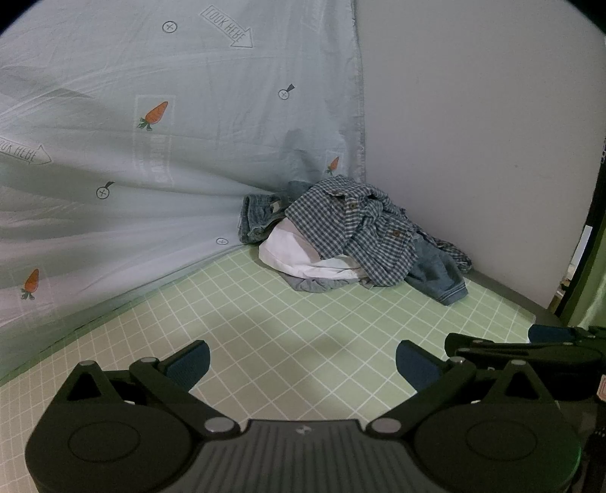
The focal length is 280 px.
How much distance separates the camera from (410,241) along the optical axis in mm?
629

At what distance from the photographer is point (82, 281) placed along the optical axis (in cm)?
45.9

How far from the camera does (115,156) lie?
0.46 metres

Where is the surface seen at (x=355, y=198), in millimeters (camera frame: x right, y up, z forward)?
(109, 150, 593)

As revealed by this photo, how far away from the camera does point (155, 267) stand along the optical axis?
618mm

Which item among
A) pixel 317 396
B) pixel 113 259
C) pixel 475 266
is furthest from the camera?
pixel 475 266

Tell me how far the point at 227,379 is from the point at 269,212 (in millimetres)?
471

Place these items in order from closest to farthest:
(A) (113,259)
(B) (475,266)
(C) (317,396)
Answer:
(C) (317,396), (A) (113,259), (B) (475,266)

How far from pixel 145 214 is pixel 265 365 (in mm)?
431

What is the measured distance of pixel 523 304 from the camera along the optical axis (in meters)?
0.57

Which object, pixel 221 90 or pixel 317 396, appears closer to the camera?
pixel 317 396

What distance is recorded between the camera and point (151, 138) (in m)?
0.51

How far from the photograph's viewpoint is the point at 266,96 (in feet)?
2.05

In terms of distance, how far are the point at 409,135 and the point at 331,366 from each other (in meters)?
0.66

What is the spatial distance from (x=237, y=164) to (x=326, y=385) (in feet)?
1.83

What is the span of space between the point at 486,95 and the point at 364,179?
1.665 feet

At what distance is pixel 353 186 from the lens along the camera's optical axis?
62.8 cm

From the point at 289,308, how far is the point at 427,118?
24.32 inches

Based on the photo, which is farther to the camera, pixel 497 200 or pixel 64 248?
pixel 497 200

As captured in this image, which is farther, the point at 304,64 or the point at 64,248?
the point at 304,64

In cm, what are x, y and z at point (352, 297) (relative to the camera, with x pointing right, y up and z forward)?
(10.2, -6.4, 60.1)

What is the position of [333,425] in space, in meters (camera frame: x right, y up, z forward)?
(0.007, -0.037, 0.059)

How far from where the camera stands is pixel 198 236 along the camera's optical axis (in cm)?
69.1
